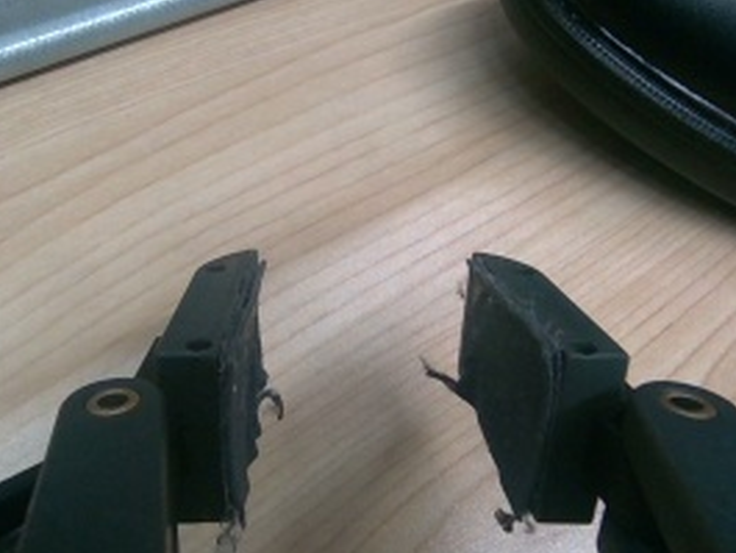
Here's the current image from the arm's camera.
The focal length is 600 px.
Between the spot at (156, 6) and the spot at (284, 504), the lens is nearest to the spot at (284, 504).
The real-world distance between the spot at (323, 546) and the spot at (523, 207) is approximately 0.092 metres.
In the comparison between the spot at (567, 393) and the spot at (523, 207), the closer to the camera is the spot at (567, 393).
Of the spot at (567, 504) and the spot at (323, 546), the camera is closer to the spot at (567, 504).
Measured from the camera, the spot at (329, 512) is 0.110 metres away.
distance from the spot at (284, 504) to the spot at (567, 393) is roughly 0.059 metres
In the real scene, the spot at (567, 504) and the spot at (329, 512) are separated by 0.047 metres, point to point.
